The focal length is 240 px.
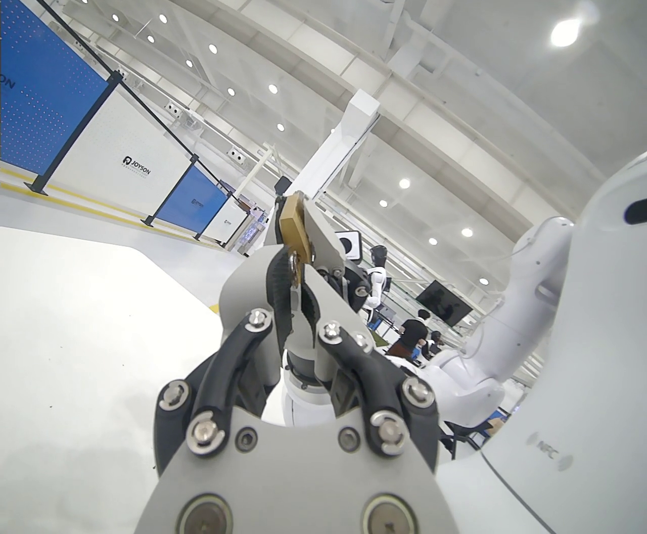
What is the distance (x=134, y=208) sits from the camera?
288.9 centimetres

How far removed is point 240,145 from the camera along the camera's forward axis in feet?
19.292

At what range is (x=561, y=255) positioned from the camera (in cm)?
33.8

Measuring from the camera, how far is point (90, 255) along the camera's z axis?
1.545ft

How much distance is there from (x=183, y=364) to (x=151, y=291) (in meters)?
0.223

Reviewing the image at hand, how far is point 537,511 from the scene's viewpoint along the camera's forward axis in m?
0.141

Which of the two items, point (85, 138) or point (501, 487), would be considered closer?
point (501, 487)

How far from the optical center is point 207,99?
5774mm

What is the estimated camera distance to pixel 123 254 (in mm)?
580

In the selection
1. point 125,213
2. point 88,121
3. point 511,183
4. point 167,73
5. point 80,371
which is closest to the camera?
point 80,371

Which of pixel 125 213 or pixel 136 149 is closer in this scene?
pixel 136 149

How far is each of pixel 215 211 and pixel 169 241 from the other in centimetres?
145.1

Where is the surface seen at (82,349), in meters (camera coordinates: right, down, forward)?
(-0.280, 0.099, 0.286)

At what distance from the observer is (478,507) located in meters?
0.167

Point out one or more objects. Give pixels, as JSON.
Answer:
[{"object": "small metal key", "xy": [292, 263]}]

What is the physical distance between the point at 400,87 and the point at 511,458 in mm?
4328

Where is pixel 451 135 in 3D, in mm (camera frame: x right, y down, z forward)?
(2083, -1922, 3338)

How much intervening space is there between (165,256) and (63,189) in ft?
3.446
